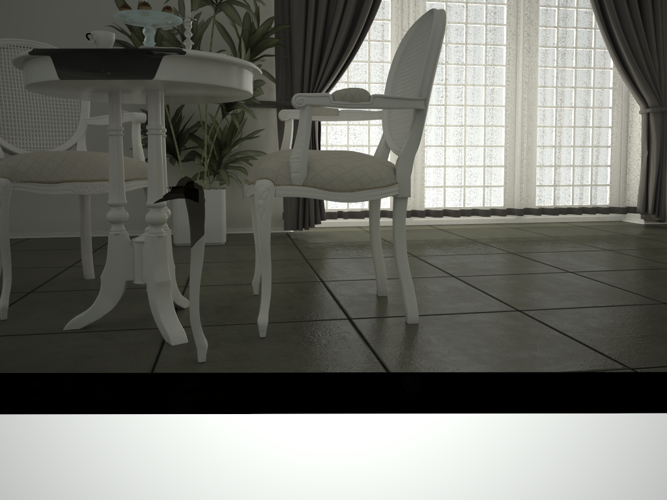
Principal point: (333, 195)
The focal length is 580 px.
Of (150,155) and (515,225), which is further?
(515,225)

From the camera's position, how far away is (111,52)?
1.58m

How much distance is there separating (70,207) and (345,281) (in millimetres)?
2474

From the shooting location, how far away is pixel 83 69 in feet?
6.17

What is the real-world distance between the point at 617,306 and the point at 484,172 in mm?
2467

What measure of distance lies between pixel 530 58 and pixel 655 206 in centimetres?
151

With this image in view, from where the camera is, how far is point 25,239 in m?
3.96

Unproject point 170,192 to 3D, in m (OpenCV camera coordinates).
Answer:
(-0.42, -0.01, 1.49)

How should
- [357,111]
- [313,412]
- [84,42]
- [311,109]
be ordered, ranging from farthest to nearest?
[84,42] → [357,111] → [311,109] → [313,412]

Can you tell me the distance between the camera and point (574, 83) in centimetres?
459

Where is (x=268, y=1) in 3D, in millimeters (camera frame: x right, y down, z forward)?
(-481, -1426, 4224)

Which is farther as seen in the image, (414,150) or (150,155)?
(414,150)

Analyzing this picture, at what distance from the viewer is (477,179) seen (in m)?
4.56

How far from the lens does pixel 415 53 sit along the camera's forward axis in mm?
2097

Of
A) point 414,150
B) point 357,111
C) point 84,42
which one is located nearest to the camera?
point 414,150

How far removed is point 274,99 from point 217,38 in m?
0.60

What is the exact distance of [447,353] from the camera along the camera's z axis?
158 cm

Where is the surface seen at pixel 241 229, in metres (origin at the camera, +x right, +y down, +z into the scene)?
(-0.69, 0.25, 4.28)

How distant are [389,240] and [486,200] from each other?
1.06 metres

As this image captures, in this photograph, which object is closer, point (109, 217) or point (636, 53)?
point (109, 217)

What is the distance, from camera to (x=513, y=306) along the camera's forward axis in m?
2.09

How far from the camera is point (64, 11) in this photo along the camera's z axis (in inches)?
157

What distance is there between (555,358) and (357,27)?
301 centimetres
